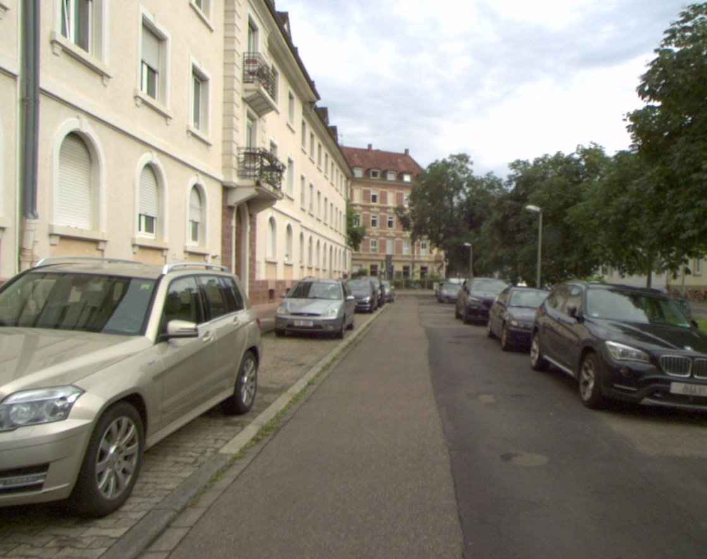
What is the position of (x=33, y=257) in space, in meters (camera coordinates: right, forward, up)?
(-4.64, 8.98, 0.32)

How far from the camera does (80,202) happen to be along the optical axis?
10.5 m

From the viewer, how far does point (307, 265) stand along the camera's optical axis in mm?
31697

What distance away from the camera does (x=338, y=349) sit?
43.2 feet

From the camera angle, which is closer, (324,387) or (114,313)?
(114,313)

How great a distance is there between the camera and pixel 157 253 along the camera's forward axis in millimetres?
13053

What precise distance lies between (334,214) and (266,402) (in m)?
34.5

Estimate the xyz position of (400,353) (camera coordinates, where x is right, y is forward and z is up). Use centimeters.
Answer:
(108, 1247, -161)

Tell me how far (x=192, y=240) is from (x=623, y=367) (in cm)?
1235

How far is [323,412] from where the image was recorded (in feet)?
23.6

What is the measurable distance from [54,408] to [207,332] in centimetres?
295

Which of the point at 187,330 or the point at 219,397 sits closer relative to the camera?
the point at 187,330

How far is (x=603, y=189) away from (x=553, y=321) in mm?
11514

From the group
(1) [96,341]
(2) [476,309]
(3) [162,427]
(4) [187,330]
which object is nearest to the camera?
(3) [162,427]

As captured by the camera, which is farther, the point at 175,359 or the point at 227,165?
the point at 227,165

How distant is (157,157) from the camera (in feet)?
43.0

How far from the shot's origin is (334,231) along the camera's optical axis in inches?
1638

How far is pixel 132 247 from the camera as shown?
1195 cm

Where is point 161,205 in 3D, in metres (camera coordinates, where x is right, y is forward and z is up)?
(-4.21, 13.40, 1.65)

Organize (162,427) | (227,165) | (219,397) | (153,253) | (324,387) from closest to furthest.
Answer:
(162,427), (219,397), (324,387), (153,253), (227,165)

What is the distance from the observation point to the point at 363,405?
744cm

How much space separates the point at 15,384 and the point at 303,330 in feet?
33.0

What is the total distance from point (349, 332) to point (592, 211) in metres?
9.92
